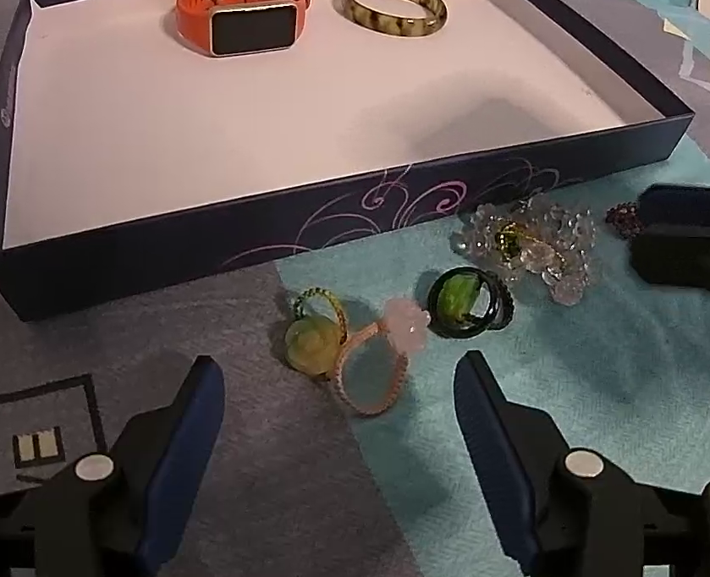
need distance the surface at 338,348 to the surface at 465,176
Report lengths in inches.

2.8 inches.

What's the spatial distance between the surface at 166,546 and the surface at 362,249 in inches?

4.6 inches.

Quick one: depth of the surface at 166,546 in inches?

2.9 inches.

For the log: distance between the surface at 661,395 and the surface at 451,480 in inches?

3.3 inches.

